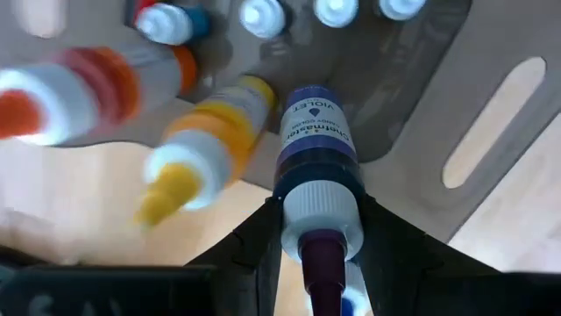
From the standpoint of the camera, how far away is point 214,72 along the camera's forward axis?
0.594 ft

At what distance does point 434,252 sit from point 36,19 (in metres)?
0.25

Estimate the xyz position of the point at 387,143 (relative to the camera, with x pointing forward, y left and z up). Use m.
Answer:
(0.190, -0.070, 0.012)

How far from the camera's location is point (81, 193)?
0.801 feet

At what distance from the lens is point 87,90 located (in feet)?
0.34

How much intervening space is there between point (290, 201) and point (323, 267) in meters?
0.02

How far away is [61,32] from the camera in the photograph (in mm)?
182

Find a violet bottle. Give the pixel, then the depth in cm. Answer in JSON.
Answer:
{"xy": [316, 154], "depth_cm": 10.3}

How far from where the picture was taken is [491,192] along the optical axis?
20.0 cm

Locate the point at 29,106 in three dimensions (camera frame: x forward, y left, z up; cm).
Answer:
(9.1, 8.2, 1.8)

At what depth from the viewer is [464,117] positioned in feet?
0.58

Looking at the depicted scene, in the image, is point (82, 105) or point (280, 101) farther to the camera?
point (280, 101)

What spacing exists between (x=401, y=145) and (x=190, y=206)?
14.6 cm

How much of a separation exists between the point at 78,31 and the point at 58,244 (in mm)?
213

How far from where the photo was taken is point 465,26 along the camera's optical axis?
154 millimetres

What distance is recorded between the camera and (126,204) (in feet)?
0.80

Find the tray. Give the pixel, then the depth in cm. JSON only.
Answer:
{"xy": [412, 104], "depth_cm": 17.7}

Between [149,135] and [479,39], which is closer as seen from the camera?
[479,39]

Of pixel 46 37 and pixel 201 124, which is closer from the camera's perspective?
pixel 201 124
